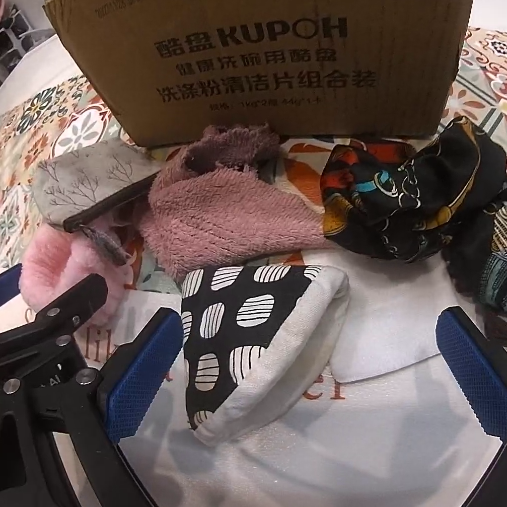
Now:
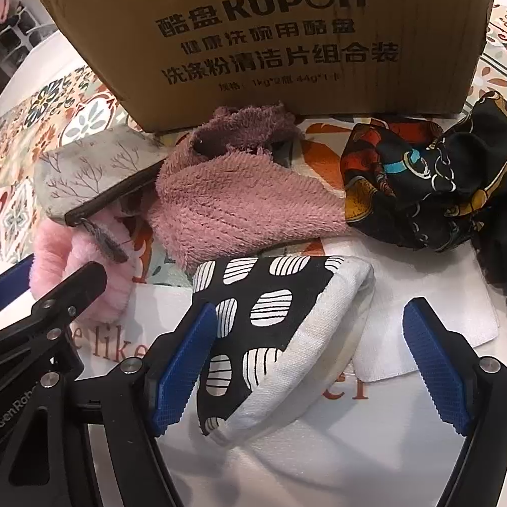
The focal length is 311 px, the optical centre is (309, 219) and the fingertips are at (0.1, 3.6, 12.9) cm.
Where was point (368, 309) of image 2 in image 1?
[344, 315]
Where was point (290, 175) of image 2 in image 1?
[274, 192]
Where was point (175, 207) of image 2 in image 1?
[167, 218]
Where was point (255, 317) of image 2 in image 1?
[240, 318]
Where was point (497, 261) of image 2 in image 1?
[463, 270]
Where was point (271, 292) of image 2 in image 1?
[255, 297]
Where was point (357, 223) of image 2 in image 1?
[334, 236]
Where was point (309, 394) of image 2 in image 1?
[289, 393]
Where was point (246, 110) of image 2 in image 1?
[235, 130]
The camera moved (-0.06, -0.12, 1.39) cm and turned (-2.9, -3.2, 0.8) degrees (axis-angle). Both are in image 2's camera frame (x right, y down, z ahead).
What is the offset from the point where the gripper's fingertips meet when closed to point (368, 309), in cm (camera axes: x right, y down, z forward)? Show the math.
Same point in image 1: (344, 315)
Lens distortion: small
Corrected for the turn = (344, 315) rotated by (2.9, 3.2, -0.8) degrees = (362, 298)
Shift in y = 298 − 309 = -11 px
Pixels from centre = 298 − 219 = 79 px
Depth = (focal length × move down − pixels from centre × move ahead) / shift = (311 × (-0.12) − 79 × 1.39) / (-11) = (-37.32 − 109.81) / (-11) = -147.13 / (-11) = 13.4 cm
Right of the camera ≈ 2.7 cm
Down from the camera ≈ 4.1 cm
Offset = (right, down, depth) − fingertips = (2.7, 4.1, 13.4) − (0.1, 3.6, 12.9) = (2.6, 0.5, 0.5) cm
Would closing now pinch that exact spot? maybe
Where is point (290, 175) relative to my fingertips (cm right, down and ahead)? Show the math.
Same point in image 1: (274, 192)
Lens distortion: small
Corrected for the turn = (274, 192) rotated by (2.9, 3.2, -0.8) degrees = (291, 177)
Shift in y = 177 − 175 = 2 px, too small to triangulate
Depth by eye ≈ 16.3 cm
Right of the camera = (x − centre x) × depth / focal length = (290 − 309) × 16.3 / 311 = -1.0 cm
Down from the camera = (y − centre y) × depth / focal length = (175 − 219) × 16.3 / 311 = -2.3 cm
Offset = (right, down, depth) − fingertips = (-1.0, -2.3, 16.3) − (0.1, 3.6, 12.9) = (-1.1, -5.9, 3.4) cm
Would closing now pinch that exact spot? no
